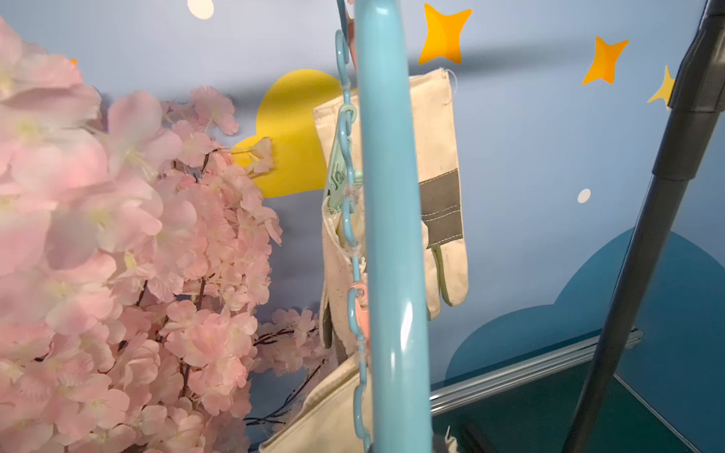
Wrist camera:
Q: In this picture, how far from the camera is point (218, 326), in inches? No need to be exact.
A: It's 12 inches away.
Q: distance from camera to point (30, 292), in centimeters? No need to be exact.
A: Around 16 centimeters.
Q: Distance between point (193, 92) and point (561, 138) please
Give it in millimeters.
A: I'd say 488 millimeters.
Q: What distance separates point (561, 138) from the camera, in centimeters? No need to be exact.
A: It's about 50 centimeters away.
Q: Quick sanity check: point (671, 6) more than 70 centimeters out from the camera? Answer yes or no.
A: no
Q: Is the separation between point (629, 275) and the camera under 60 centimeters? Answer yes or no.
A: yes
